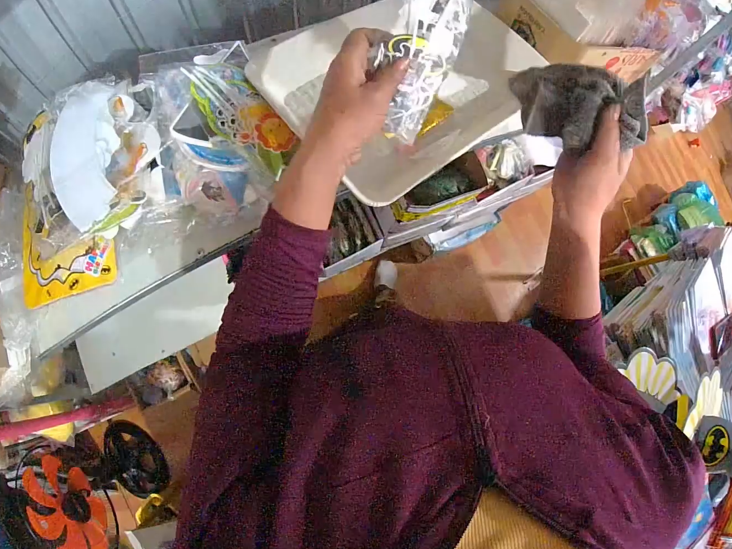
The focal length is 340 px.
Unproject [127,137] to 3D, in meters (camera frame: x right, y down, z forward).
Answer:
(-0.245, -0.136, 0.261)

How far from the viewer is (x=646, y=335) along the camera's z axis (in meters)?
0.536

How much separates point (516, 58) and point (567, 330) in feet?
1.300

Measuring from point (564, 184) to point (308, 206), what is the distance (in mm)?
230

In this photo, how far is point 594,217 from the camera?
25.5 cm

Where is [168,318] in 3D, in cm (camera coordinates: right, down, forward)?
(-52.1, 11.6, 78.3)

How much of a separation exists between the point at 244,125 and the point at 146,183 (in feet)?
0.391

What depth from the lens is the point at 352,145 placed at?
24.9 cm

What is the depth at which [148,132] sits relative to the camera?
274 mm

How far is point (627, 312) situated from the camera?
665 mm

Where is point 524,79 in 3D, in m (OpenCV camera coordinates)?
(0.154, -0.195, 0.270)

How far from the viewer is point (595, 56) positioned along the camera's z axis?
32.2 cm

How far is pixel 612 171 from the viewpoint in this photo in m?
0.223

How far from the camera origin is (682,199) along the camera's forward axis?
1259mm

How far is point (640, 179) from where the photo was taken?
1.698 meters

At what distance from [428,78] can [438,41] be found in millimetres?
40
